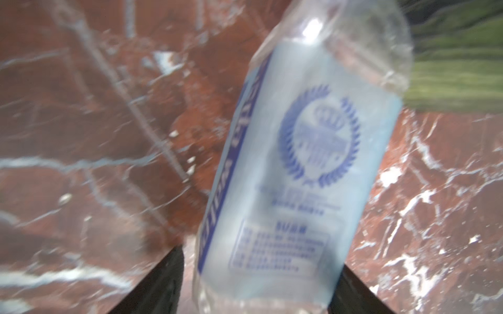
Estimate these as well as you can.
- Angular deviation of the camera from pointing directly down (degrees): 19°
